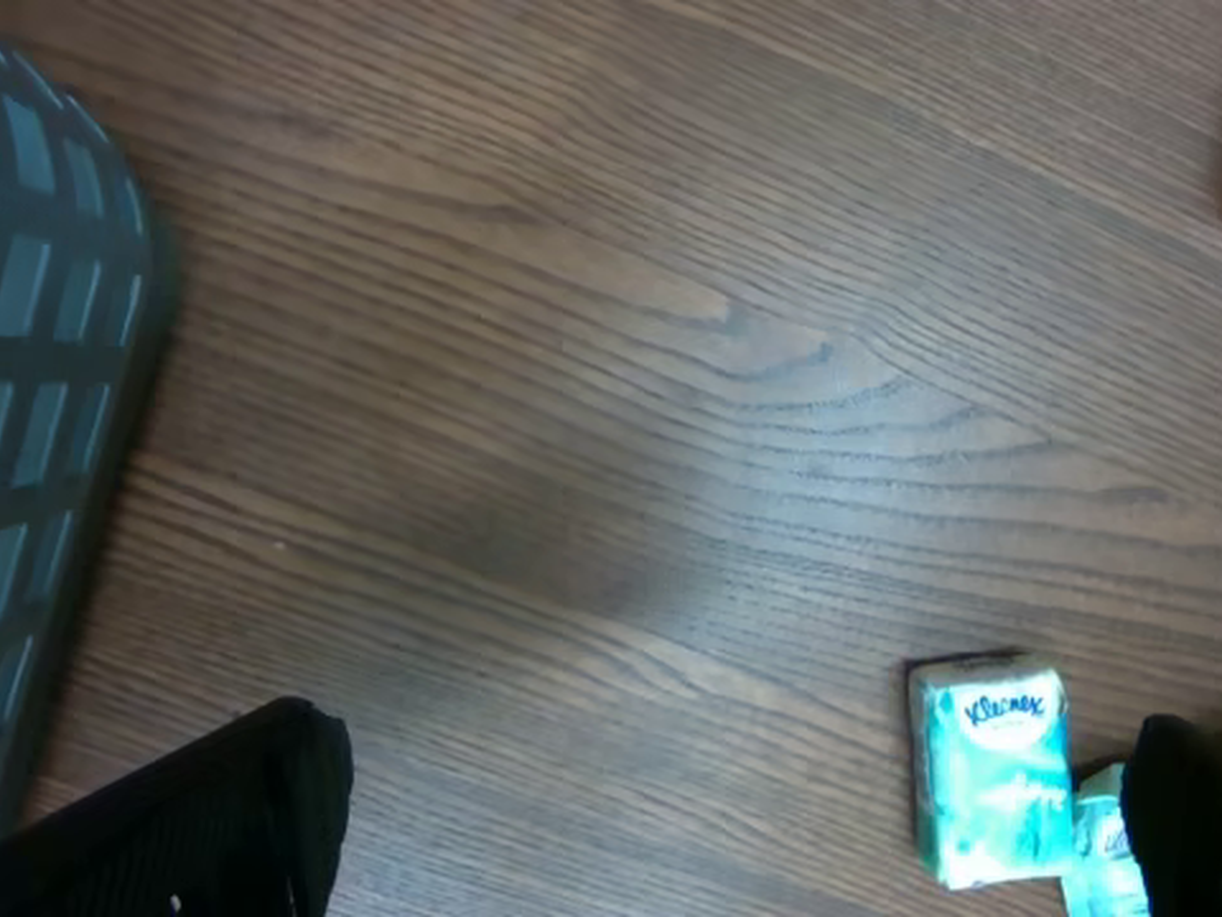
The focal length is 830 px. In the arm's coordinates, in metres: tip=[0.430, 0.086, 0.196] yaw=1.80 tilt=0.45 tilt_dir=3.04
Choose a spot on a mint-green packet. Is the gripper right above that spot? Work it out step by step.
Mint-green packet: pixel (989, 701)
Going straight down, the gripper lands at: (638, 539)
Gap right in the image ~ 0.120 m
Gap up in the image ~ -0.056 m
Image right, in the arm's axes = (cos(yaw), sin(yaw)) = (cos(1.80), sin(1.80)) = (-0.227, 0.974)
Image up, in the arm's axes = (-sin(yaw), cos(yaw)) = (-0.974, -0.227)
Move = gap right * image right + gap up * image up = 0.120 * (-0.227, 0.974) + (-0.056) * (-0.974, -0.227) = (0.027, 0.130) m
New position = tip + move = (0.430, 0.086) + (0.027, 0.130) = (0.457, 0.216) m
Distance to move = sqrt(0.027**2 + 0.130**2) = 0.133 m
Lined up (within 0.02 m)? 0.133 >= 0.02, so no
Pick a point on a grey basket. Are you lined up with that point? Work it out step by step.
Grey basket: pixel (44, 296)
Going straight down, the gripper lands at: (638, 539)
Gap right in the image ~ -0.139 m
Gap up in the image ~ 0.067 m
Image right, in the arm's axes = (cos(yaw), sin(yaw)) = (cos(1.80), sin(1.80)) = (-0.227, 0.974)
Image up, in the arm's axes = (-sin(yaw), cos(yaw)) = (-0.974, -0.227)
Move = gap right * image right + gap up * image up = -0.139 * (-0.227, 0.974) + 0.067 * (-0.974, -0.227) = (-0.034, -0.151) m
New position = tip + move = (0.430, 0.086) + (-0.034, -0.151) = (0.396, -0.065) m
Distance to move = sqrt((-0.034)**2 + (-0.151)**2) = 0.155 m
Lined up (within 0.02 m)? 0.155 >= 0.02, so no
